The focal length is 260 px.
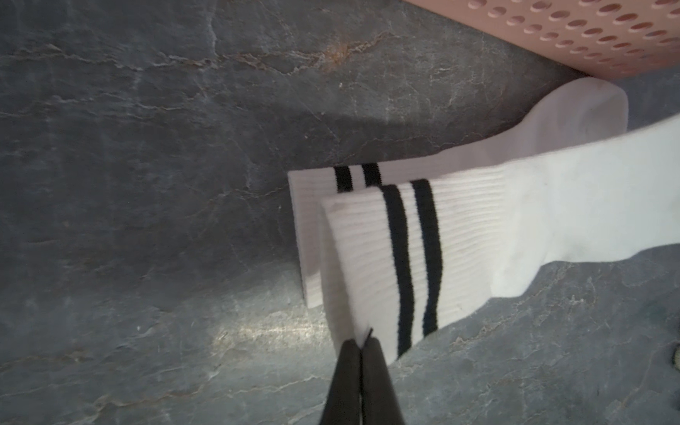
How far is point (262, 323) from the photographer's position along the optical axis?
148 millimetres

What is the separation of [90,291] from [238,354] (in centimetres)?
7.3

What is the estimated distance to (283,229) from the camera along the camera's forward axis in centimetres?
14.7

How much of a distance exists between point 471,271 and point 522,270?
0.153 ft

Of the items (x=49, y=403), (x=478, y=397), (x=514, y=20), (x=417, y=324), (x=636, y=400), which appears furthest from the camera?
(x=636, y=400)

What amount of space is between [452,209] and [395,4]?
123 mm

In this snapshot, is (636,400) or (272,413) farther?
(636,400)

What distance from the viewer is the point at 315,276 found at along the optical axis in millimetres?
152

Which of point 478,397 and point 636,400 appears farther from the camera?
point 636,400

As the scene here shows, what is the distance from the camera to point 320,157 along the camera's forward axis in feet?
0.49

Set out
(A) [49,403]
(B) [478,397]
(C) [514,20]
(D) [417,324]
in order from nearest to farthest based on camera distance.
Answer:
(D) [417,324] → (A) [49,403] → (C) [514,20] → (B) [478,397]

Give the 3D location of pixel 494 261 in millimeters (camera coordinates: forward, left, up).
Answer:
(132, -81, -24)

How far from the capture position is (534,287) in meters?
0.21

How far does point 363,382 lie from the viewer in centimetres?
7.4

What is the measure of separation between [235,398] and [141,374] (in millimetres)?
48

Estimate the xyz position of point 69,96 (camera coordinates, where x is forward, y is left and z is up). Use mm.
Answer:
(117, 115, 47)

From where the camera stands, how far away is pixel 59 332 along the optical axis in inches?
4.88

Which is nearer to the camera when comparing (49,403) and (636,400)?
(49,403)

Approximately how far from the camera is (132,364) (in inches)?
5.24

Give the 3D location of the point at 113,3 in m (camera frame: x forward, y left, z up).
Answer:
(0.117, 0.099, 0.086)

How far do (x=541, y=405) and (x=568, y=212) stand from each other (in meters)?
0.18

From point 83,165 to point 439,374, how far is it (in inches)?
9.27

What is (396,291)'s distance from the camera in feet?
0.32
